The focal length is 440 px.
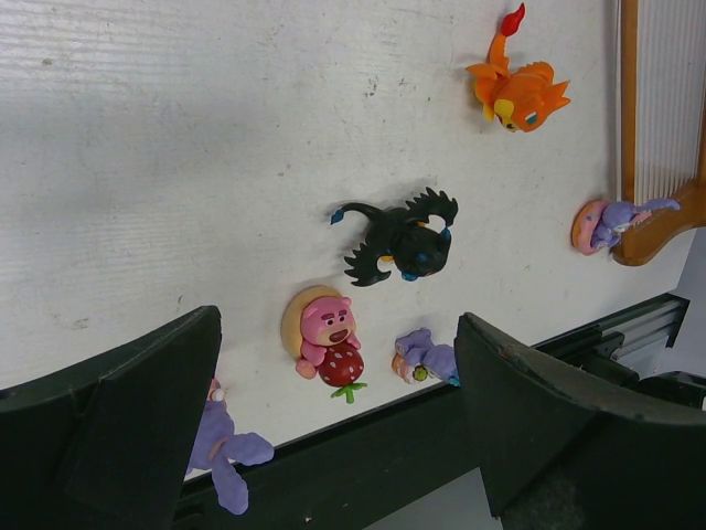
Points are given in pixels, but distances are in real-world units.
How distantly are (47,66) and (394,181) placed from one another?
211 millimetres

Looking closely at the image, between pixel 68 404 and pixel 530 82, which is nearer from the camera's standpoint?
pixel 68 404

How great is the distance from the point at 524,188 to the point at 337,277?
0.683 ft

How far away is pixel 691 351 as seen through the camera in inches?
29.30

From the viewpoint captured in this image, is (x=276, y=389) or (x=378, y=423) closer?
(x=276, y=389)

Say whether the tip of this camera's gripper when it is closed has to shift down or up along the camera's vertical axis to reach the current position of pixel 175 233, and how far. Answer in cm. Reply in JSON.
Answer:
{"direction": "up", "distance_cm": 3.8}

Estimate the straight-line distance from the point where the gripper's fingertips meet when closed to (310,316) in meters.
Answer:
0.139

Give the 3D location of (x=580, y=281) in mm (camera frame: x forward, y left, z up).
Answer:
(519, -277, -13)

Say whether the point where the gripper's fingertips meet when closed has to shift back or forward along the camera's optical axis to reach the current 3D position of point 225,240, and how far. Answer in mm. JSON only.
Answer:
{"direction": "forward", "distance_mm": 115}

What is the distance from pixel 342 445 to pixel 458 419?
154 millimetres

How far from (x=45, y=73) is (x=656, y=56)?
534 millimetres

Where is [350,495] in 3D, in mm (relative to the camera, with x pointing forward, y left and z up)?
(413, 0, -216)

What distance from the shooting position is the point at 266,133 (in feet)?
0.838

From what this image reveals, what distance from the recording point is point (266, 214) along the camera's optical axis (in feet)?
0.896

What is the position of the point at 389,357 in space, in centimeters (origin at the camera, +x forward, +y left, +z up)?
(38.0, -3.4, -7.6)

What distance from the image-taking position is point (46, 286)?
8.69 inches

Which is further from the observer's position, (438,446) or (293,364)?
(438,446)

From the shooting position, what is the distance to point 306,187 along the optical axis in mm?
281

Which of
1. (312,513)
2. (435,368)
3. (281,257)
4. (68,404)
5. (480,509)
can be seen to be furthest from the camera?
(480,509)

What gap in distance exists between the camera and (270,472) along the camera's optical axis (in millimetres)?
350

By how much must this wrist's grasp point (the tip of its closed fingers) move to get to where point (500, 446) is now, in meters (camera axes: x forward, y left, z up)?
(-0.046, -0.041, -0.025)

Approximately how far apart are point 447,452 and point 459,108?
363 mm

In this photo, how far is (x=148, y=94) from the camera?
21.6 cm

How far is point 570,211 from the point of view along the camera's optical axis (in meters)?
0.457

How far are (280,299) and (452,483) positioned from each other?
0.366 m

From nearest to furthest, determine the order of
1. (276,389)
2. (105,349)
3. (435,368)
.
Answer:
1. (105,349)
2. (276,389)
3. (435,368)

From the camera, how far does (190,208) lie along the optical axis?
0.808 ft
